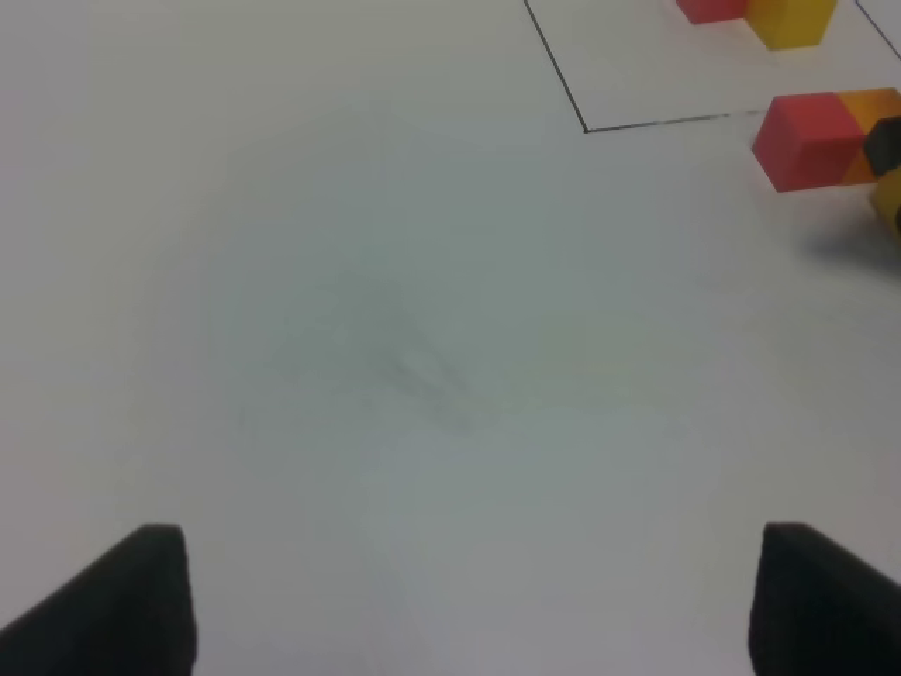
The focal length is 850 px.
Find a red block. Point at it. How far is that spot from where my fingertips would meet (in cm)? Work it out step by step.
Where the fingertips would meet: at (482, 551), depth: about 12.4 cm
Red block: at (805, 138), depth: about 38.7 cm
Forward = object depth - fingertip depth = 38.7 - 12.4 = 26.3 cm
Right of the fingertips: about 15.2 cm
Down from the fingertips: about -12.2 cm
Total distance = sqrt(forward^2 + right^2 + down^2) = sqrt(26.3^2 + 15.2^2 + (-12.2)^2) = 32.7 cm
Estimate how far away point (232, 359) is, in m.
0.324
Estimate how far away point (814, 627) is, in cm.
10.0
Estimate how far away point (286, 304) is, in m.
0.342
